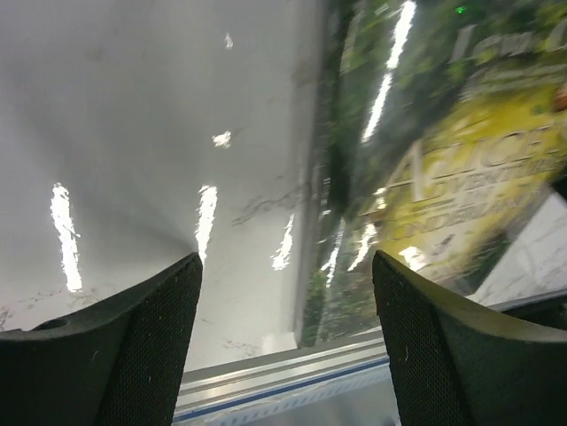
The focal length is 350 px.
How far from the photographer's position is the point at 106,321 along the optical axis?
0.256ft

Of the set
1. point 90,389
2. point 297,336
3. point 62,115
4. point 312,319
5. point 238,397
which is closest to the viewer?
point 90,389

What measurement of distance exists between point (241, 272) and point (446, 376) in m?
0.11

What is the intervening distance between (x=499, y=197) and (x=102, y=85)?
18.3 centimetres

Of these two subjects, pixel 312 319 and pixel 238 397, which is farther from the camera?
pixel 238 397

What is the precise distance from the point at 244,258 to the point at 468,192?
112 millimetres

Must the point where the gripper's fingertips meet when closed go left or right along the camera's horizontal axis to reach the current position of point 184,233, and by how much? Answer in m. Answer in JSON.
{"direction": "left", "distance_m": 0.041}

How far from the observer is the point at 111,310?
0.286 feet

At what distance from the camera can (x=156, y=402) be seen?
100 mm

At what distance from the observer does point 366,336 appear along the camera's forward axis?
0.31 m

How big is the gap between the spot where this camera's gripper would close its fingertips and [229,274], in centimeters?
3.7

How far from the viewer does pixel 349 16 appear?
0.10 m

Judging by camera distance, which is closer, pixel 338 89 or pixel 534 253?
pixel 338 89

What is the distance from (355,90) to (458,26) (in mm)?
34

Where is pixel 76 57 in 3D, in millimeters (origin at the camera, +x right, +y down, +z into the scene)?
(-53, -39, 86)

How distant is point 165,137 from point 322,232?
7.7 centimetres

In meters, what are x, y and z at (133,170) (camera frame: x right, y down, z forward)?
(-0.051, -0.014, 0.113)

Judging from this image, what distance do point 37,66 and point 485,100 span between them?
0.460ft

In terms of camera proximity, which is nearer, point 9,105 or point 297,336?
point 9,105

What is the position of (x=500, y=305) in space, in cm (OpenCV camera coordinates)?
(24.3, 10.4, 39.4)

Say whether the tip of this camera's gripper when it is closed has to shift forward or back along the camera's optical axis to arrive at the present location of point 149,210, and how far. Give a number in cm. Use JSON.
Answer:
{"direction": "back", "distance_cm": 2.2}

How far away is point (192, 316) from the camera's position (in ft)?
0.45

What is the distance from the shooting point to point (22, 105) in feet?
0.29

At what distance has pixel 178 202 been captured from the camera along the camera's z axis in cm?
12.9

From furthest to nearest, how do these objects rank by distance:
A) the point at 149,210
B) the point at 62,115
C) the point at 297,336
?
the point at 297,336
the point at 149,210
the point at 62,115

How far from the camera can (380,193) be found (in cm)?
14.4

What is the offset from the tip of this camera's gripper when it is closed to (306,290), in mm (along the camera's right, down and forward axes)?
(11, 23, 39)
